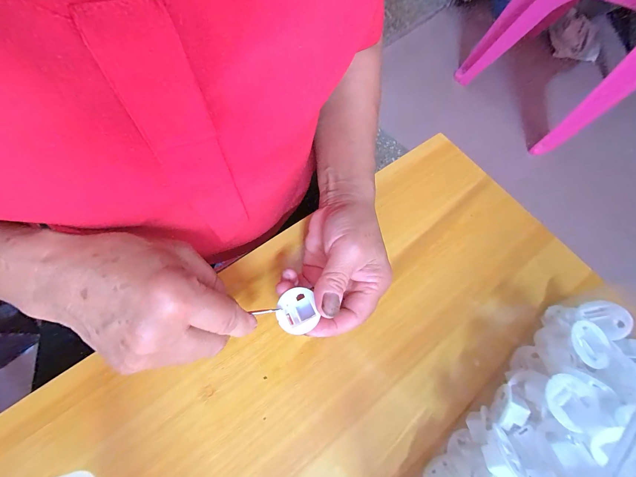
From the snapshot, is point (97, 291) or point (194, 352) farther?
point (194, 352)

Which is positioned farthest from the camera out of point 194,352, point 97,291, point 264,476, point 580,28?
point 580,28

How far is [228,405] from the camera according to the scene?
0.22m

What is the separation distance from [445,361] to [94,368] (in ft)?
0.98

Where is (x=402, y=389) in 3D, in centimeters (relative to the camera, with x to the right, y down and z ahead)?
(7.2, 12.9, 23.5)

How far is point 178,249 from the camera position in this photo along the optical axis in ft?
0.58

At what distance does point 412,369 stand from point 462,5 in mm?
1634

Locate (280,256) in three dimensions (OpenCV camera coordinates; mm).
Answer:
(-37, 18, 276)

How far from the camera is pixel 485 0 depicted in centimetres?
117.4

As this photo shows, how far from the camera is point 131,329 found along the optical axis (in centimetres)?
14.3

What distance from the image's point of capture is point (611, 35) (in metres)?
1.14

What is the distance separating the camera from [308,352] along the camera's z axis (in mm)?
239

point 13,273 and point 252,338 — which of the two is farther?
point 252,338

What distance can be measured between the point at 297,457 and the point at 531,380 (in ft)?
0.61

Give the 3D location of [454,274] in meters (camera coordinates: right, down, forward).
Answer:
(0.137, 0.036, 0.276)

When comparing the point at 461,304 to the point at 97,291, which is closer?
the point at 97,291

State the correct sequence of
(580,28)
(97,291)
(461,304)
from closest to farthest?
(97,291)
(461,304)
(580,28)

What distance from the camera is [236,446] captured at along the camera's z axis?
0.21 meters

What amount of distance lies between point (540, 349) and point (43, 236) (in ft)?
1.19

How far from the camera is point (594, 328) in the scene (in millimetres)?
206

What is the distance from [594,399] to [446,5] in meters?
1.67

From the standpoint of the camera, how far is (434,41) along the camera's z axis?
1378 millimetres

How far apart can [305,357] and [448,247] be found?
0.18 metres
